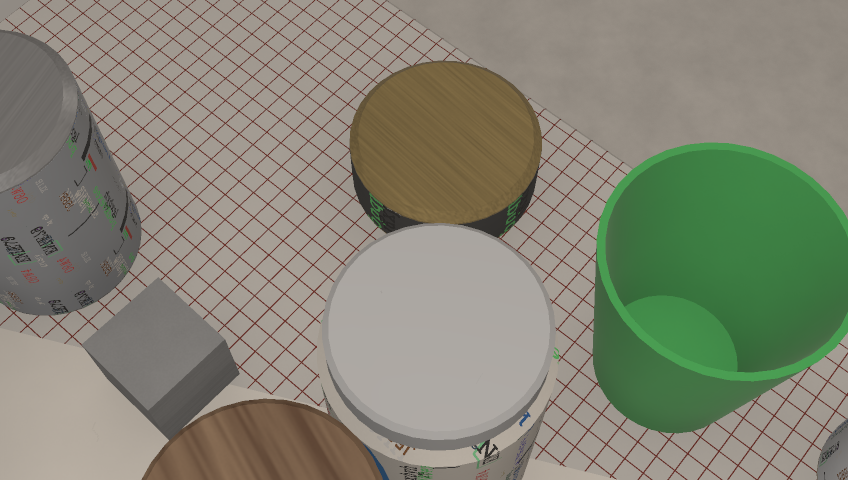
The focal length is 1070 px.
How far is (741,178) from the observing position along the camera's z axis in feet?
1.302

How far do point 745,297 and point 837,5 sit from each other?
1.162 metres

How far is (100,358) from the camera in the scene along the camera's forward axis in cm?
41.5

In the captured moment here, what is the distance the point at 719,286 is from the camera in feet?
1.473

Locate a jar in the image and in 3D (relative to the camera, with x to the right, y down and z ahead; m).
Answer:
[440, 353], at (0.005, 0.034, 0.321)

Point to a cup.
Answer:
[714, 283]

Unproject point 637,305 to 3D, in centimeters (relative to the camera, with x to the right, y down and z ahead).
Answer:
(9.3, 2.8, 46.5)

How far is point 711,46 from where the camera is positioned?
1429mm

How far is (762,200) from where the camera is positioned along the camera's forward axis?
40.0 cm

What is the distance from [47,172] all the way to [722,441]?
0.937 ft

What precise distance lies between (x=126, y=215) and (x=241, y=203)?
5.7cm

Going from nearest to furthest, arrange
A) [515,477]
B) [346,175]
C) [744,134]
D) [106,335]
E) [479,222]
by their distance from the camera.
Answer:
[515,477], [106,335], [479,222], [346,175], [744,134]

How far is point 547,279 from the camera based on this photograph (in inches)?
18.71

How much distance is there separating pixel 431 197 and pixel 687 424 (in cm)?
13.9

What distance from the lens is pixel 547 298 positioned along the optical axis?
33.1 centimetres

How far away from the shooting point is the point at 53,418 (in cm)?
44.4

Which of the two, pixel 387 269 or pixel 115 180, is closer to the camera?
pixel 387 269

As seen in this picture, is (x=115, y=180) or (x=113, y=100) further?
(x=113, y=100)

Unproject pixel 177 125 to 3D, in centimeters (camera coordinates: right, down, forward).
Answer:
(-11.8, -5.5, 51.1)
